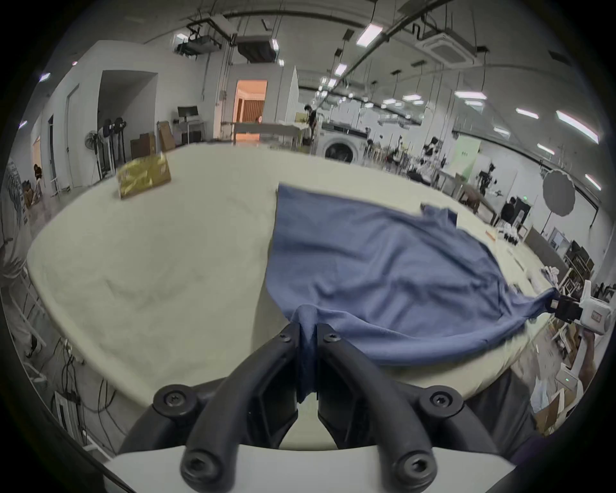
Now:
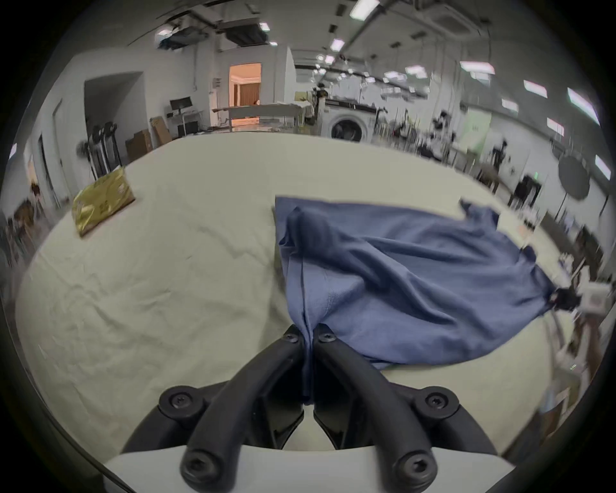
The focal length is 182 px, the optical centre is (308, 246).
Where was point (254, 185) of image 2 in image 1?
[262, 182]
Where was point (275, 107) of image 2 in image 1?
[276, 126]
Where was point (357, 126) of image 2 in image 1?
[349, 150]
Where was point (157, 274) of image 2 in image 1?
[201, 216]
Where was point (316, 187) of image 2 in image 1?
[304, 187]
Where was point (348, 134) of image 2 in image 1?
[341, 156]
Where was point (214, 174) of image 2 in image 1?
[232, 173]
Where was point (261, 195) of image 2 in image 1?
[268, 187]
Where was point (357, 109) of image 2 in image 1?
[350, 134]
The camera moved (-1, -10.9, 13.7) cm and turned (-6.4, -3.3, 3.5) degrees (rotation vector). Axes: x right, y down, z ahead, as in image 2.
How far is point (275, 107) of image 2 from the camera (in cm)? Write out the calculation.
In image 1: (276, 126)
Lens distortion: too large to triangulate
Depth ≈ 143.1 cm
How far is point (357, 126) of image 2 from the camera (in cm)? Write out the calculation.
In image 1: (349, 150)
Lens distortion: too large to triangulate
Depth ≈ 171.7 cm
